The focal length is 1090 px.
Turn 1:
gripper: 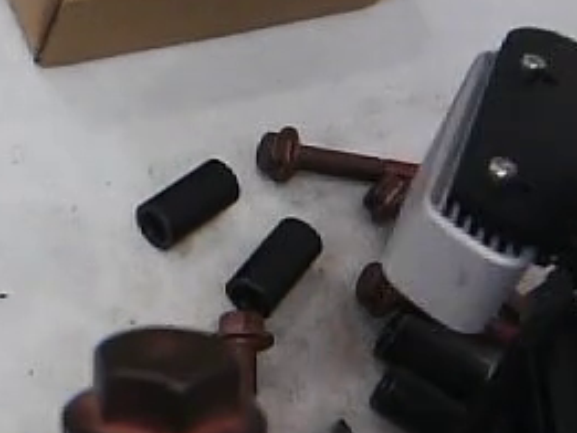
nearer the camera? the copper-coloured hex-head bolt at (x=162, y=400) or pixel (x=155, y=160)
copper-coloured hex-head bolt at (x=162, y=400)

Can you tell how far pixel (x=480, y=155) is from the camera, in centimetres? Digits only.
22.9

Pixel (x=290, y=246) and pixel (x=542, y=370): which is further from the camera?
pixel (x=290, y=246)

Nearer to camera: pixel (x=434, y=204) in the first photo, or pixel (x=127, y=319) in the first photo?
pixel (x=434, y=204) in the first photo

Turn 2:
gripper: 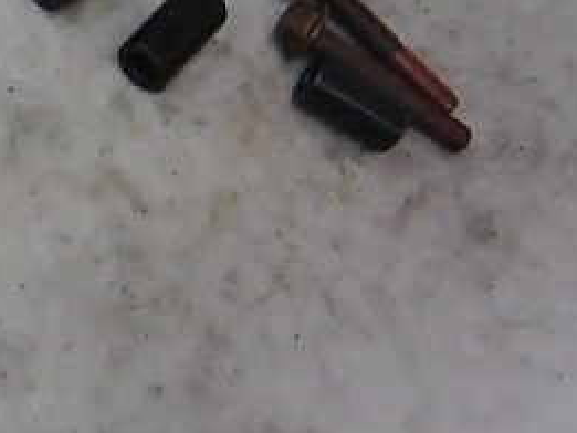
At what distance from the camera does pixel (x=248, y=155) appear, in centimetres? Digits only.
33.7

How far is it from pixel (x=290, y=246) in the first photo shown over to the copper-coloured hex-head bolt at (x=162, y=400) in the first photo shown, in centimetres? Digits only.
26.8

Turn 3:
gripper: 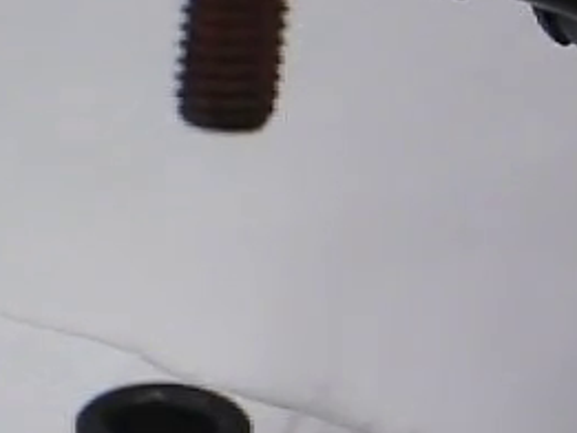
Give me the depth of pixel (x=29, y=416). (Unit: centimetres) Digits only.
72.3

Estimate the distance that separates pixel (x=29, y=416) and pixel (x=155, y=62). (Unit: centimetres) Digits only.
25.3

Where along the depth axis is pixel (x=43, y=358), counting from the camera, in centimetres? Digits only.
79.0

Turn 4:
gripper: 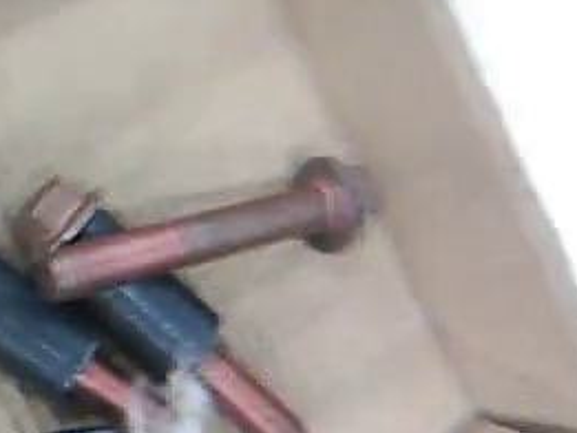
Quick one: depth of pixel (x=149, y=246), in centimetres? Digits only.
19.1

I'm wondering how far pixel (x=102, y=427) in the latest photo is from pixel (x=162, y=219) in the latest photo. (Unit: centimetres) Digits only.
4.4

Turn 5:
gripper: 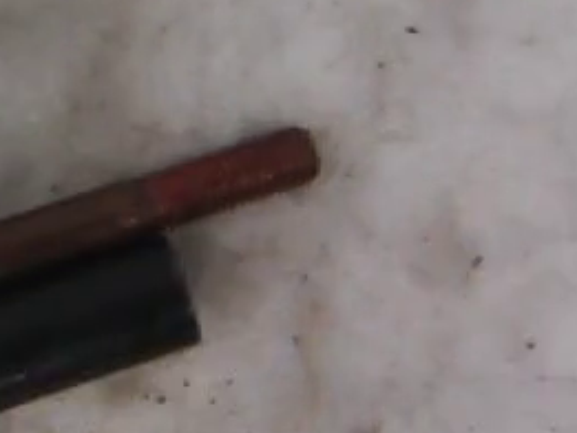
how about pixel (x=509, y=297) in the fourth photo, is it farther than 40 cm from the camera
no

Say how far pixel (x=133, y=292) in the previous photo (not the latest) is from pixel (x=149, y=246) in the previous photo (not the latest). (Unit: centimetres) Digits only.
1.1

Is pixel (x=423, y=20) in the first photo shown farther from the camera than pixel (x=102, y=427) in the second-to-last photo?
yes

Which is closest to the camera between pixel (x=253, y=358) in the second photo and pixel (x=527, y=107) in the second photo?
pixel (x=253, y=358) in the second photo

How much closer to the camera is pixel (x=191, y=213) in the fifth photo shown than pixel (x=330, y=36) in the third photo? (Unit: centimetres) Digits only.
51.7

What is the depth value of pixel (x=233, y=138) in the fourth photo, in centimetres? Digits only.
22.3

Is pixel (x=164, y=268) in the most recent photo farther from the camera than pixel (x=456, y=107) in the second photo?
no

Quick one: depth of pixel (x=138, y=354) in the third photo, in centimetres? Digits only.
80.1

